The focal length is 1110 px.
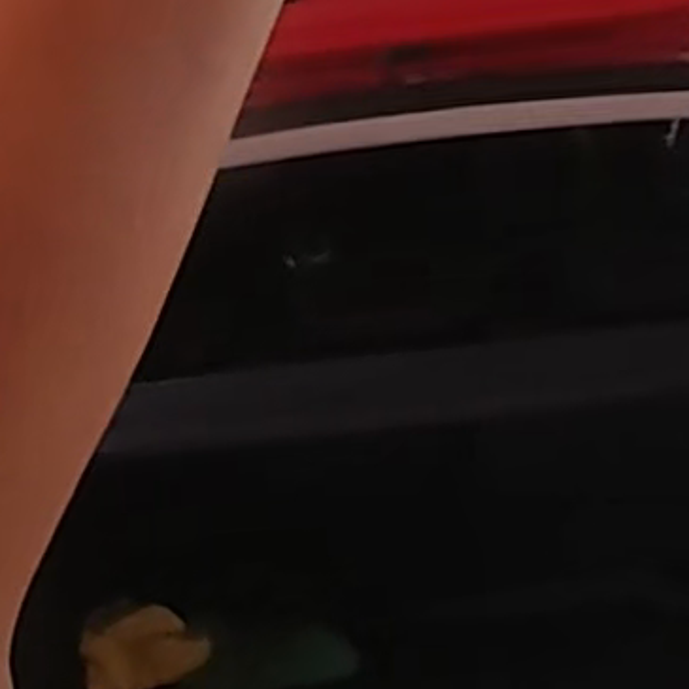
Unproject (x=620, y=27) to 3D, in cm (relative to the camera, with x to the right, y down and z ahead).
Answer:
(27.0, -31.3, 114.0)

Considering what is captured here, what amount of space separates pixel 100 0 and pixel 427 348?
1.689m

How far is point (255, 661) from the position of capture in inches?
71.15

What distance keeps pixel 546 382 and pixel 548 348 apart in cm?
5.5

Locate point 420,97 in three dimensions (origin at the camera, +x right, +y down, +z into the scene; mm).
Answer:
(77, -260, 1188)

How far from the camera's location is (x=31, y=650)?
63.79 inches

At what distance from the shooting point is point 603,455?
181.0 cm

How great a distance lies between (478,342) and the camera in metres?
1.856

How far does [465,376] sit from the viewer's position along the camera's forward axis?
1.866 meters

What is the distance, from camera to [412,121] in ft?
3.964

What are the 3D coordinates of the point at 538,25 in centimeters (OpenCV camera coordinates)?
(19.0, -31.5, 113.1)

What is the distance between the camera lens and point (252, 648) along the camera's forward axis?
1808 millimetres

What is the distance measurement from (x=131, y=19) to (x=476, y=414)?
1.699m

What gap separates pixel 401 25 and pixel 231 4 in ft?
3.079

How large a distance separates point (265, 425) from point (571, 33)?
0.901 meters

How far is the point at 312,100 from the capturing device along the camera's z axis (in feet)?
3.853

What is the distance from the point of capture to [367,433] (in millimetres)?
1877
